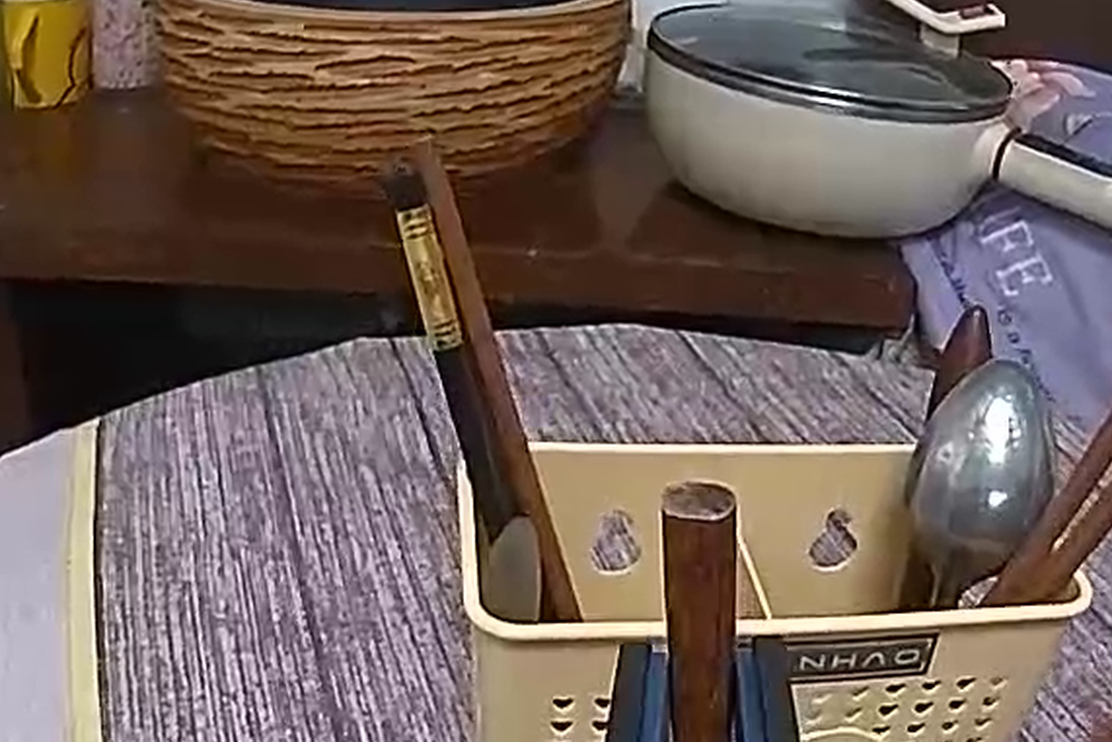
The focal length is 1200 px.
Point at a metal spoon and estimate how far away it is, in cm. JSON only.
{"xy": [978, 470], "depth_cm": 28.8}
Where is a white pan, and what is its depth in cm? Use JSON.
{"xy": [838, 119], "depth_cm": 79.4}
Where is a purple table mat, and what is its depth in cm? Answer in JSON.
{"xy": [322, 616], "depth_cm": 44.6}
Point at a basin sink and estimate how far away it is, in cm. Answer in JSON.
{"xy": [394, 51], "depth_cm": 75.1}
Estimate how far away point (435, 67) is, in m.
0.765
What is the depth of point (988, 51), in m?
0.998
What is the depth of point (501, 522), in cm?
27.6
